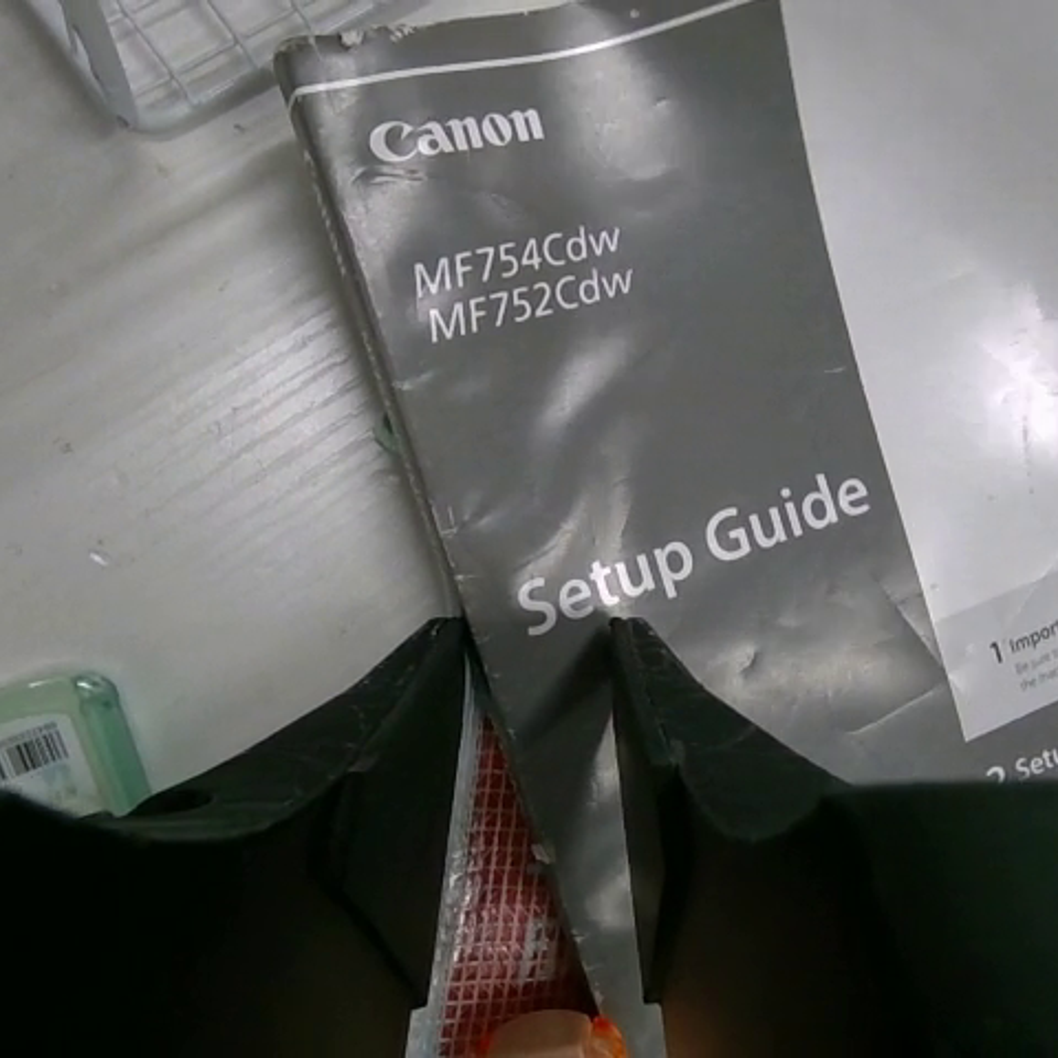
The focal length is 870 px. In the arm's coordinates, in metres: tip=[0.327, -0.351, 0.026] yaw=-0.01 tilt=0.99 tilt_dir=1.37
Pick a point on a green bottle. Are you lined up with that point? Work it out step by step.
Green bottle: pixel (31, 746)
Spot straight below the gripper: (532, 635)
Gap right in the picture ≈ -0.078 m
Gap up in the picture ≈ -0.015 m
Picture right, in the arm's axes = (cos(yaw), sin(yaw)) = (cos(-0.01), sin(-0.01)) = (1.000, -0.010)
Picture up, in the arm's axes = (-sin(yaw), cos(yaw)) = (0.010, 1.000)
Move = gap right * picture right + gap up * picture up = -0.078 * (1.000, -0.010) + (-0.015) * (0.010, 1.000) = (-0.078, -0.014) m
New position = tip + move = (0.327, -0.351) + (-0.078, -0.014) = (0.249, -0.365) m
Length of the move = sqrt((-0.078)^2 + (-0.014)^2) = 0.079 m
Lined up (within 0.02 m)? 0.079 >= 0.02, so no
